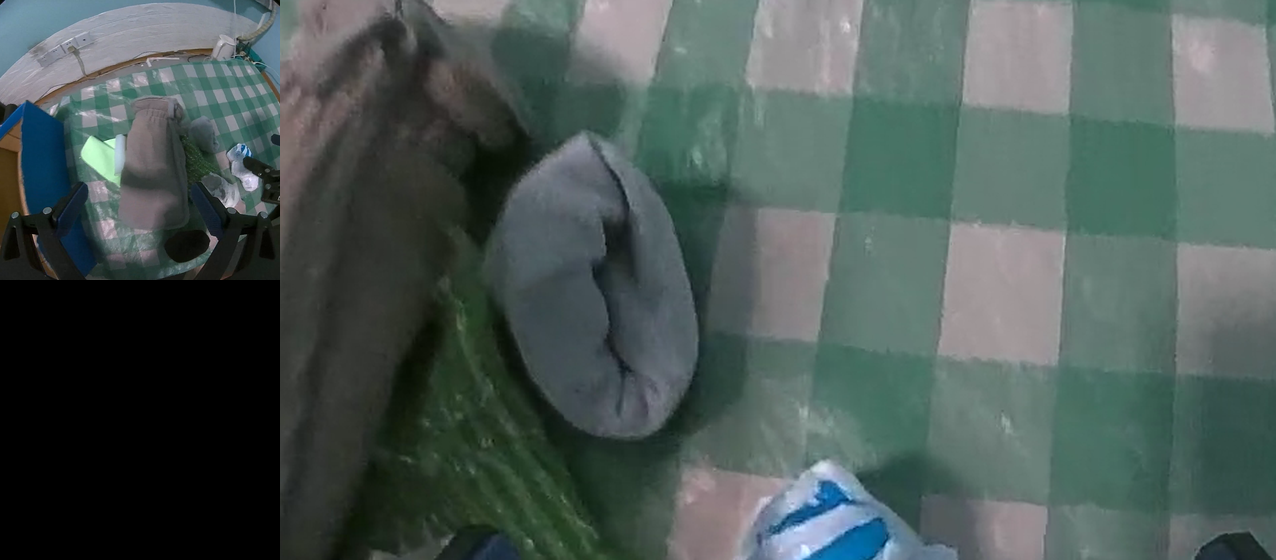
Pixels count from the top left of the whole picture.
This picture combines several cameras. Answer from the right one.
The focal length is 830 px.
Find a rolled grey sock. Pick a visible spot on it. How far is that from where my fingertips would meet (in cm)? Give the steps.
Where the fingertips would meet: pixel (856, 537), depth: about 12.9 cm
Rolled grey sock: pixel (603, 286), depth: about 17.5 cm
Forward = object depth - fingertip depth = 17.5 - 12.9 = 4.6 cm
Right of the fingertips: about -5.5 cm
Down from the fingertips: about -4.1 cm
Distance = sqrt(forward^2 + right^2 + down^2) = sqrt(4.6^2 + (-5.5)^2 + (-4.1)^2) = 8.3 cm
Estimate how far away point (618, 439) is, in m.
0.197
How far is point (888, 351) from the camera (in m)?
0.201
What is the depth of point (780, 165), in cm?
21.6
